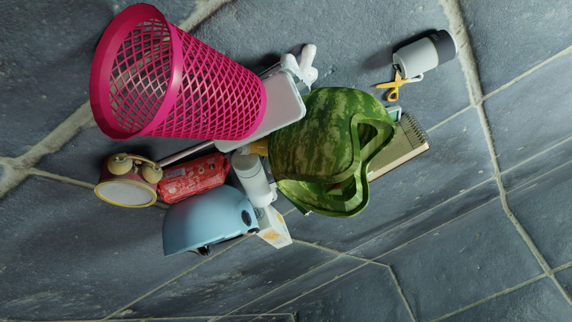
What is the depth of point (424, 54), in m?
0.81
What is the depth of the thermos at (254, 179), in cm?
103.5
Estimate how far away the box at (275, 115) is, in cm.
75.3
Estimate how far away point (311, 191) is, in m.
1.00
